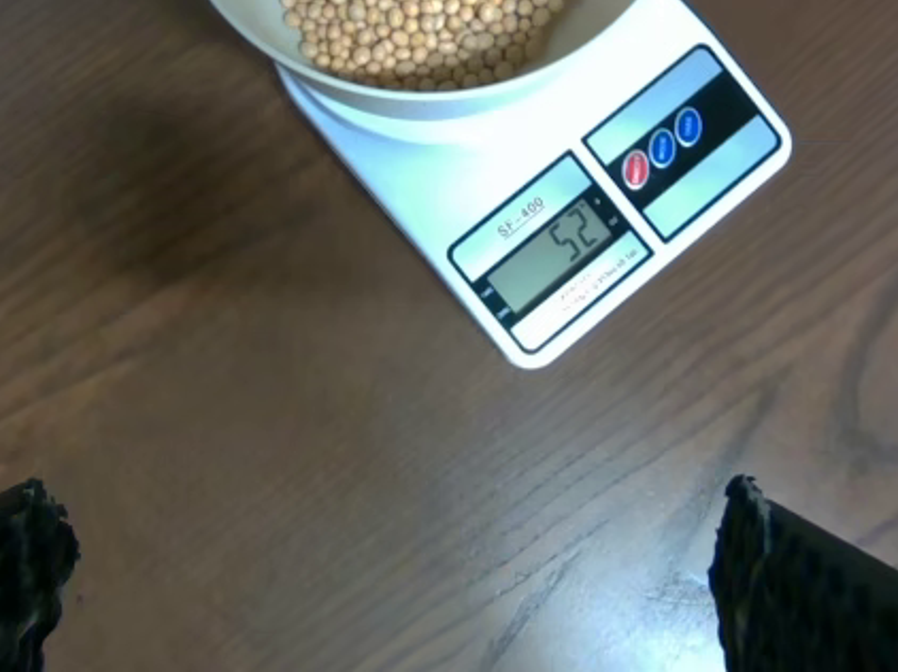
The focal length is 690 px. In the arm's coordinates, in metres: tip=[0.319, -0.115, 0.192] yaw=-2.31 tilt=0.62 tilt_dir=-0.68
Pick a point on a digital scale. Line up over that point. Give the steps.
Digital scale: at (550, 194)
Going straight down, the gripper lands at: (416, 444)
Error right in the picture ≈ 0.055 m
Error up in the picture ≈ 0.103 m
Picture right, in the arm's axes = (cos(yaw), sin(yaw)) = (cos(-2.31), sin(-2.31)) = (-0.674, -0.739)
Picture up, in the arm's axes = (-sin(yaw), cos(yaw)) = (0.739, -0.674)
Move = error right × picture right + error up × picture up = 0.055 × (-0.674, -0.739) + 0.103 × (0.739, -0.674) = (0.039, -0.110) m
Target = tip + move = (0.319, -0.115) + (0.039, -0.110) = (0.358, -0.225) m
Length of the move = √(0.039² + (-0.110)²) = 0.117 m
Already lined up (within 0.02 m)? 0.117 ≥ 0.02, so no
